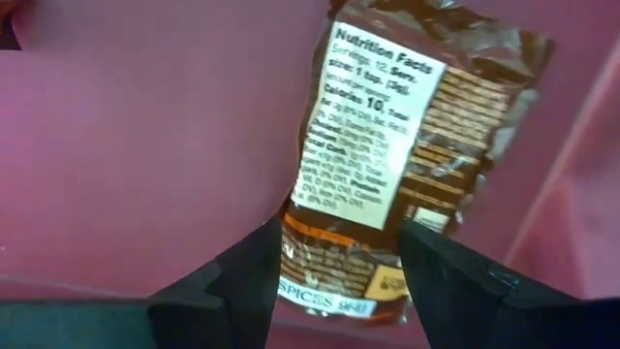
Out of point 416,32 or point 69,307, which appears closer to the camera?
point 69,307

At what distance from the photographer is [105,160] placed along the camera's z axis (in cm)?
12.3

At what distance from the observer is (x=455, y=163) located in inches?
4.52

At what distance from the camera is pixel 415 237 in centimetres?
9.1

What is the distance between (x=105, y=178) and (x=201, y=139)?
44 millimetres

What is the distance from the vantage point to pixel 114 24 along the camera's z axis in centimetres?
10.5

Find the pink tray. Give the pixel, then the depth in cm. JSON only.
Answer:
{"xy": [145, 145], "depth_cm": 12.1}

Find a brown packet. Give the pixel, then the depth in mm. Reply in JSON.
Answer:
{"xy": [373, 145], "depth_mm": 109}

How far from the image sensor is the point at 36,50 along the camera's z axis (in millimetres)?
108

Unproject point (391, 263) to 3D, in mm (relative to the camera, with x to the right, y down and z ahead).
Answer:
(31, 34, 124)

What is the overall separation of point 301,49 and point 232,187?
0.060m

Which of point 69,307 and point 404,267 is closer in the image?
point 69,307

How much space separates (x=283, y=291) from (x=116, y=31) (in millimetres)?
112

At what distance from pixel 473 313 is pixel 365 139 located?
6.2 cm

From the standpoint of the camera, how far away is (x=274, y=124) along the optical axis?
120mm

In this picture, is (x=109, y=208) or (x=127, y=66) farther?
(x=109, y=208)

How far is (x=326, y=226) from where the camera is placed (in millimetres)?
116

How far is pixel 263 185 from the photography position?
12.9cm

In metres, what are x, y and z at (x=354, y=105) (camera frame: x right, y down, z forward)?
(0.014, -0.024, 0.106)
